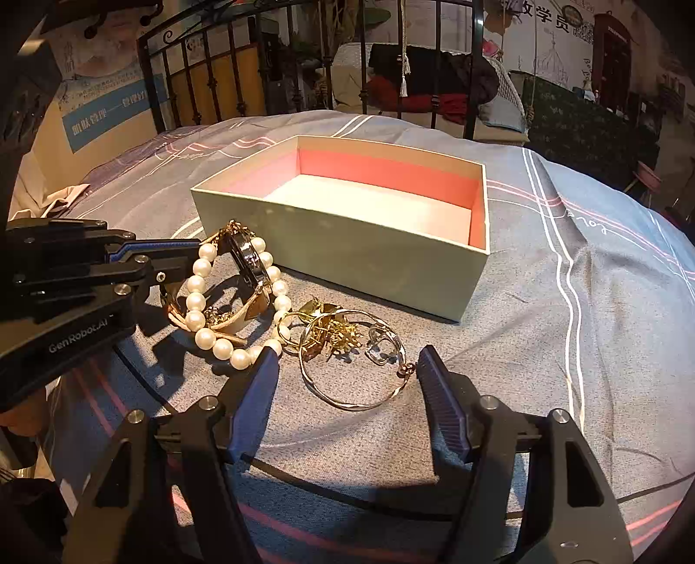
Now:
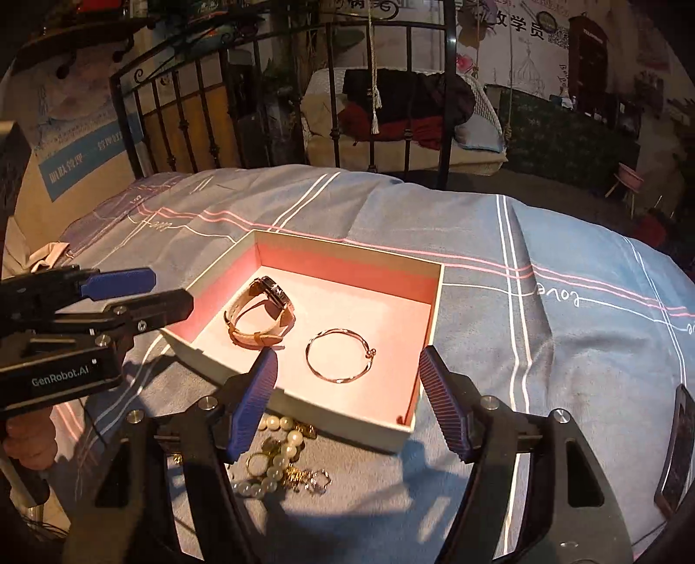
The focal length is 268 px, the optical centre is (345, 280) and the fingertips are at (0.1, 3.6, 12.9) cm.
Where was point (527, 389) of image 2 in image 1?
[572, 285]
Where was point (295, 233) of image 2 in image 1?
[338, 139]
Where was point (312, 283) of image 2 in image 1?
[352, 185]
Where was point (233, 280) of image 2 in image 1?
[271, 178]
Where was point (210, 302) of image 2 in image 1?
[247, 190]
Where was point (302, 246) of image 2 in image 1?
[345, 148]
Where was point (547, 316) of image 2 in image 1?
[580, 230]
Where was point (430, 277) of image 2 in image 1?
[472, 178]
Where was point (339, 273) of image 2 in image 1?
[381, 176]
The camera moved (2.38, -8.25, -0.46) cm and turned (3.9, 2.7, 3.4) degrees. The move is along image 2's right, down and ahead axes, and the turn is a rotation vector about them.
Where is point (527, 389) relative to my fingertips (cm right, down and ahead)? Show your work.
Same point in image 1: (572, 285)
Lens distortion: too large to triangulate
Depth by eye ≈ 16.4 cm
Right of the camera ≈ 14.4 cm
Down from the camera ≈ 8.7 cm
Offset = (right, down, depth) - fingertips = (14.4, 8.7, 16.4) - (0.1, 3.6, 12.9) = (14.3, 5.1, 3.5) cm
Between the fingers? no
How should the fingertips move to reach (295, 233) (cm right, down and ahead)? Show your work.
Same point in image 1: (338, 139)
Lens distortion: too large to triangulate
Depth by eye ≈ 34.3 cm
Right of the camera ≈ -6.6 cm
Down from the camera ≈ -6.2 cm
Offset = (right, down, depth) - fingertips = (-6.6, -6.2, 34.3) - (0.1, 3.6, 12.9) = (-6.7, -9.8, 21.4) cm
Between the fingers? no
